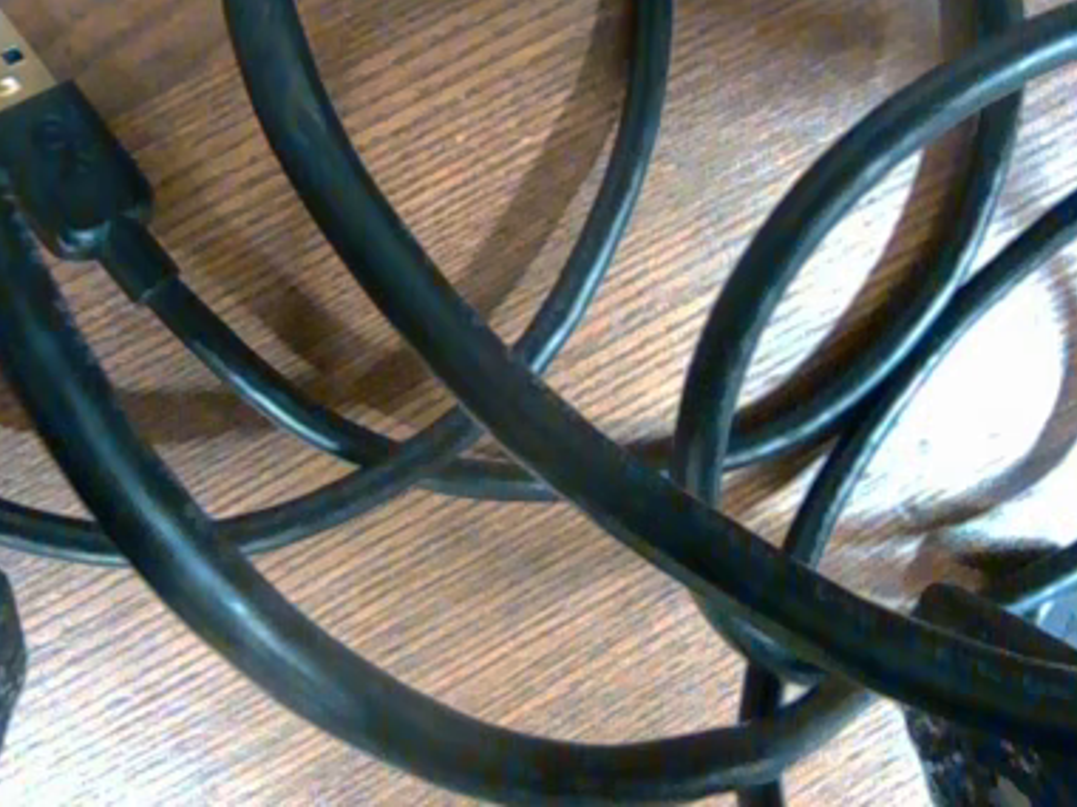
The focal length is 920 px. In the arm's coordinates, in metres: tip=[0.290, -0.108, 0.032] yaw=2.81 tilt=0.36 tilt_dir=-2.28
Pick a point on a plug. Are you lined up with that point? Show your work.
Plug: pixel (66, 165)
Where the gripper would land: (471, 624)
Offset right in the image ≈ -0.048 m
Offset up in the image ≈ 0.047 m
Image right, in the arm's axes = (cos(yaw), sin(yaw)) = (cos(2.81), sin(2.81)) = (-0.946, 0.326)
Image up, in the arm's axes = (-sin(yaw), cos(yaw)) = (-0.326, -0.946)
Move = offset right × image right + offset up × image up = -0.048 × (-0.946, 0.326) + 0.047 × (-0.326, -0.946) = (0.030, -0.060) m
Goal = tip + move = (0.290, -0.108) + (0.030, -0.060) = (0.320, -0.168) m
Length of the move = √(0.030² + (-0.060)²) = 0.067 m
Lined up (within 0.02 m)? 0.067 ≥ 0.02, so no
